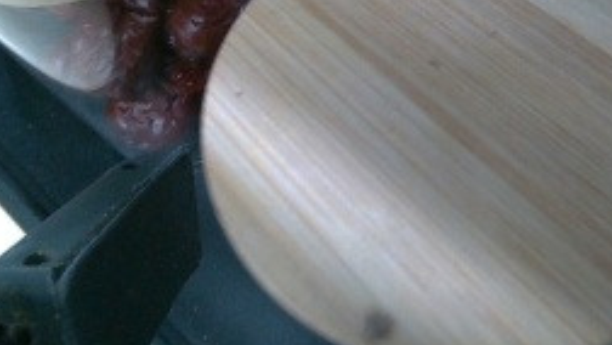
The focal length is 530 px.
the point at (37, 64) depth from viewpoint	13 centimeters.
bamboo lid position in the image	(474, 139)
